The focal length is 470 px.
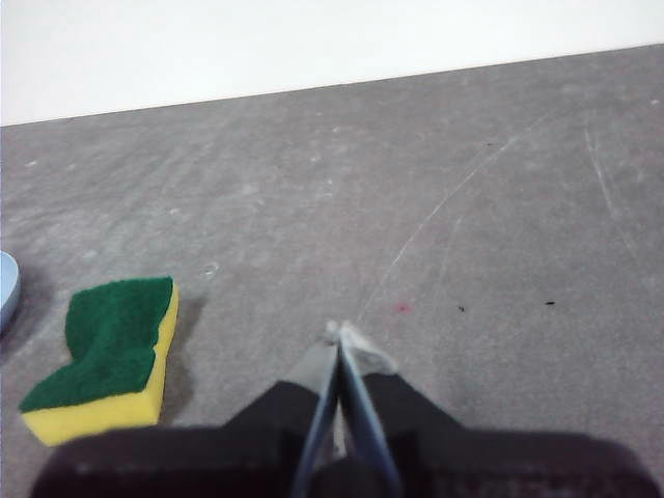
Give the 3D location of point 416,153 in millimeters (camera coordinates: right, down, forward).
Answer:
(80, -100, 493)

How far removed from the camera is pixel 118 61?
754 millimetres

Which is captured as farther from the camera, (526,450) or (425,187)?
(425,187)

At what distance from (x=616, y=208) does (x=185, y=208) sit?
38.1 cm

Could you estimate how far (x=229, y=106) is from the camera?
2.405ft

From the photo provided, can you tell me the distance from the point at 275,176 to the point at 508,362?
1.048ft

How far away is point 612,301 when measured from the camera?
0.283m

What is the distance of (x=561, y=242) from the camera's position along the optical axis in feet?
1.101

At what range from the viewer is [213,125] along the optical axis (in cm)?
67.1

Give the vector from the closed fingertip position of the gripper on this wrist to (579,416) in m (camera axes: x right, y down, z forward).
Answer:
(0.115, 0.055, 0.093)

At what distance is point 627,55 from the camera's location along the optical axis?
0.650 m

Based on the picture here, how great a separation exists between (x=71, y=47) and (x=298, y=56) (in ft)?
1.197

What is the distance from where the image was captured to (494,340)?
0.272m

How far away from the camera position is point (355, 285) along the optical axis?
33.1cm

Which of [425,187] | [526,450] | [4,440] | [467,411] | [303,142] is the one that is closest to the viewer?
[526,450]

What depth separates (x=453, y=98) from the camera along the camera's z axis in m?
0.614

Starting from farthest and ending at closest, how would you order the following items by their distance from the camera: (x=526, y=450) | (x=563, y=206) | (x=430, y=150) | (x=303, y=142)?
(x=303, y=142) > (x=430, y=150) > (x=563, y=206) > (x=526, y=450)

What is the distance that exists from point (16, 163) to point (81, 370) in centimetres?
54.3

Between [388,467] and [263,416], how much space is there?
0.076 ft

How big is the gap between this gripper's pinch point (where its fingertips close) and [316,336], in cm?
16.6

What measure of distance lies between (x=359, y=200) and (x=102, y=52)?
0.576 meters

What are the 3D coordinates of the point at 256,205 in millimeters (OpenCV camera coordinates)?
(-80, -40, 450)

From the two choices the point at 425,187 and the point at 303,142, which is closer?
the point at 425,187

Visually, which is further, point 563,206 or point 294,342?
point 563,206

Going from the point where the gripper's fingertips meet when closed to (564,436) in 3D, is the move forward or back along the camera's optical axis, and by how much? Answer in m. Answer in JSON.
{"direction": "back", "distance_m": 0.076}

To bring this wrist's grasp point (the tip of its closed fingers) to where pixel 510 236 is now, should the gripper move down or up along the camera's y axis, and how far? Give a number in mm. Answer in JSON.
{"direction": "up", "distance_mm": 35}

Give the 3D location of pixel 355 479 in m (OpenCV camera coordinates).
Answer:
(0.002, 0.038, 0.076)
